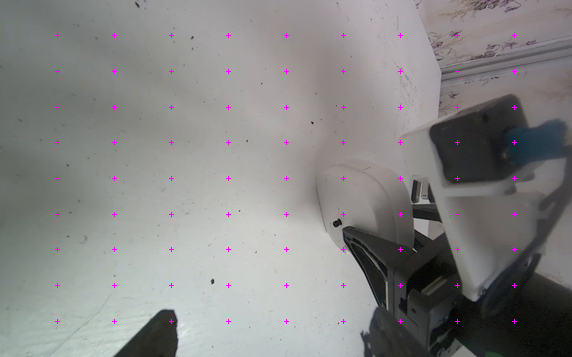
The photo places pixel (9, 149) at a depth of 4 inches.
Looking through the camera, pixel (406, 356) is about 3 inches away.
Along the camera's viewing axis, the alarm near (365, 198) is 8 inches out.
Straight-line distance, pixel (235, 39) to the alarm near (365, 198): 6 inches.
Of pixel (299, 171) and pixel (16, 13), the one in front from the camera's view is pixel (16, 13).
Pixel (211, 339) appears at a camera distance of 7 inches.
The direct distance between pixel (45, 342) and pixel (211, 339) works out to 4 inches.
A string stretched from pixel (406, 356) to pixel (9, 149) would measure 7 inches.
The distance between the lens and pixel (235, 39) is 7 inches.
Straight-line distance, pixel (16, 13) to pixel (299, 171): 8 inches.
